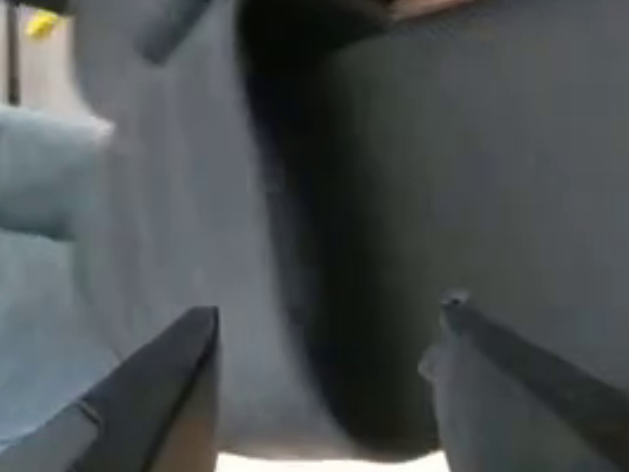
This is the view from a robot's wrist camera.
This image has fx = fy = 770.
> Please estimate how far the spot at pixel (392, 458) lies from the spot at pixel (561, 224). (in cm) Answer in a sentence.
In the real scene, the spot at pixel (392, 458) and the spot at pixel (561, 224) are separated by 6.3 cm, point to point.
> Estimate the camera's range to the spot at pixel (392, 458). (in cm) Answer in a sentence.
The spot at pixel (392, 458) lies at roughly 17.5 cm from the camera.
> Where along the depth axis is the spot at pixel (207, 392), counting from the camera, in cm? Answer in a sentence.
Relative to the camera, the spot at pixel (207, 392) sits at a depth of 8.9 cm.
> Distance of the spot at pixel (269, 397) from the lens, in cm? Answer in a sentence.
The z-distance from the camera to the spot at pixel (269, 397) is 17.8 cm.
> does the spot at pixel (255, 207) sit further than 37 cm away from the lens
no
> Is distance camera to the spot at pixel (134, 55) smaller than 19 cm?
no
